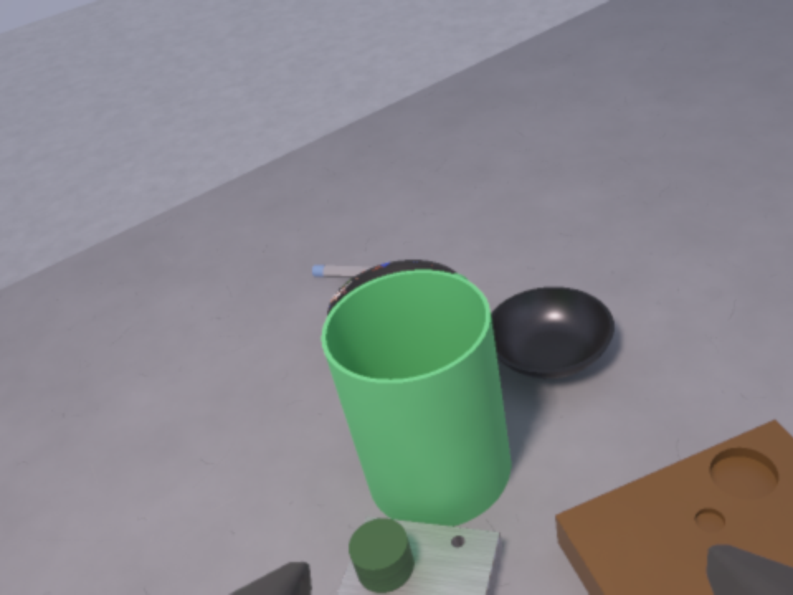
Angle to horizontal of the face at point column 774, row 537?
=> about 0 deg
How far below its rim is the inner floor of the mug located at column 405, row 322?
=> about 114 millimeters
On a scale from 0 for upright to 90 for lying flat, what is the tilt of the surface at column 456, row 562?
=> about 90 deg
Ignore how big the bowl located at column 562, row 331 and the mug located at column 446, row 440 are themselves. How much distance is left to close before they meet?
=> about 14 millimeters
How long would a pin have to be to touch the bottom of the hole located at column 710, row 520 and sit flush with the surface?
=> about 4 millimeters
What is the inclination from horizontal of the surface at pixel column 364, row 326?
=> about 90 deg
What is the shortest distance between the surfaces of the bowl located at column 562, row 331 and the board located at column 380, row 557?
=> about 115 millimeters
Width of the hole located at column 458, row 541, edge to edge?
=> about 8 millimeters
